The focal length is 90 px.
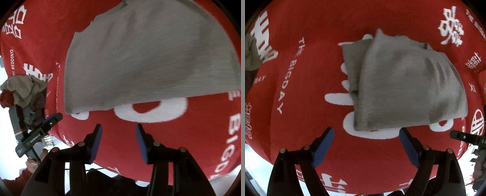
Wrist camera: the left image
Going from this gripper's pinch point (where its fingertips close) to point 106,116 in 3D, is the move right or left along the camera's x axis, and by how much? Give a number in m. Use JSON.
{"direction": "left", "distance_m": 0.030}

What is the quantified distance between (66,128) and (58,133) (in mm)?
237

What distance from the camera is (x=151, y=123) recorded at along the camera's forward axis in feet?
0.466

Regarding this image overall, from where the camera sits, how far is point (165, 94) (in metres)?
0.123

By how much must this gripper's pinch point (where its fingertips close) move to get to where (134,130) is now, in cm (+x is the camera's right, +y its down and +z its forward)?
(2.8, 1.6, 3.7)

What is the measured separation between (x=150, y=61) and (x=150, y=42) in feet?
0.116

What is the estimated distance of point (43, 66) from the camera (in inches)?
16.22

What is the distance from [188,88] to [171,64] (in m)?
0.042

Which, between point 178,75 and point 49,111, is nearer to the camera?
point 178,75

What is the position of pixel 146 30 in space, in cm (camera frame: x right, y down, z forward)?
(4.8, -12.3, 12.1)

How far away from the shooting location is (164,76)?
120 millimetres

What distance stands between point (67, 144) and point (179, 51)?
0.589 metres

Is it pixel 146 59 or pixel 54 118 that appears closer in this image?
pixel 146 59

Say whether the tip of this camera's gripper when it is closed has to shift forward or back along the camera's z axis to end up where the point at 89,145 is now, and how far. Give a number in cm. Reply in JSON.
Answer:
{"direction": "back", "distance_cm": 5.1}

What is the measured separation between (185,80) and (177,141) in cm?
9.3

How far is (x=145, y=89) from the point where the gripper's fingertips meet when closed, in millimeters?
71

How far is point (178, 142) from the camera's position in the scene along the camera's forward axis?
11.6cm

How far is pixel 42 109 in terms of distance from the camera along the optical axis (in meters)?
0.679

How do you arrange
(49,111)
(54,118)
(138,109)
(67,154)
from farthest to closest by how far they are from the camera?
(49,111) → (54,118) → (138,109) → (67,154)

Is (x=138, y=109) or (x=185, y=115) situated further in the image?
(x=138, y=109)

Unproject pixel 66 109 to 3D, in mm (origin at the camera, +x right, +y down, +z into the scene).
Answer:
(-172, 23, 269)

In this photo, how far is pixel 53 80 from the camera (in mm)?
533

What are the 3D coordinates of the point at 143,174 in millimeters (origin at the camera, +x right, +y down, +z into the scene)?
(56, 166, 163)

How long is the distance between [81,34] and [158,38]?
0.263 metres

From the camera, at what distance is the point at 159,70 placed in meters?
0.122

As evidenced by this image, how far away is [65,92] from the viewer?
0.273 meters

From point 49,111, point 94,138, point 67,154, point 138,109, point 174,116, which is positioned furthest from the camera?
point 49,111
